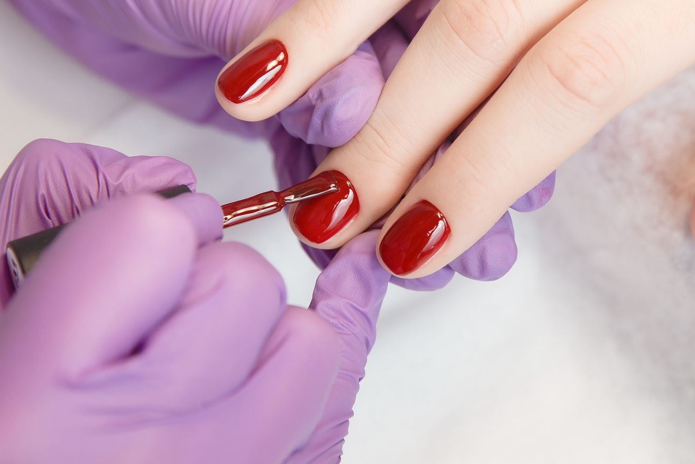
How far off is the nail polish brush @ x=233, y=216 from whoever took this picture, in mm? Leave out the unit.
173
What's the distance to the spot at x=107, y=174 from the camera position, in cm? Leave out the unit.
17.7
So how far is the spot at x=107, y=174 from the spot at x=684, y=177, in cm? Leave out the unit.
14.7
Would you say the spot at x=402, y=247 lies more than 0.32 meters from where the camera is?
Nope
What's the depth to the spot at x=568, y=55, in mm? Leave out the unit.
183
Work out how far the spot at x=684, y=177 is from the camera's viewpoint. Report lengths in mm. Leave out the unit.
225
